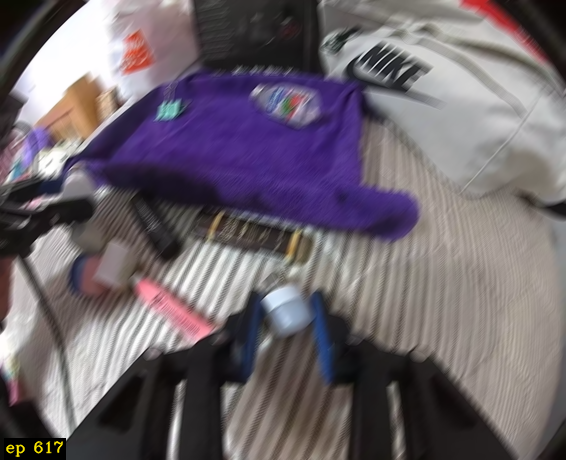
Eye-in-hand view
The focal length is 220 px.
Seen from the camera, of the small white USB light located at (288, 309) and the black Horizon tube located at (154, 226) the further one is the black Horizon tube.
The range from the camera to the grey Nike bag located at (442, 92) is 0.124 m.
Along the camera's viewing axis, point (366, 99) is 0.208 m out.
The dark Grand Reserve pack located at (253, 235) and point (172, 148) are 0.155 m apart.
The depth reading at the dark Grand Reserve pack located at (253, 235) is 0.138 m.
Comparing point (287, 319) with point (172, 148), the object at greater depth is point (172, 148).
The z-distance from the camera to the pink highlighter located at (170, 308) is 0.111 m.
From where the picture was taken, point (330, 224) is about 0.128 m away.
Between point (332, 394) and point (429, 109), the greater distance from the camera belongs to point (429, 109).
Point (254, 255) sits 0.142 m from the camera.
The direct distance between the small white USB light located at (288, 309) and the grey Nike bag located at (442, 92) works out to 0.220 m.
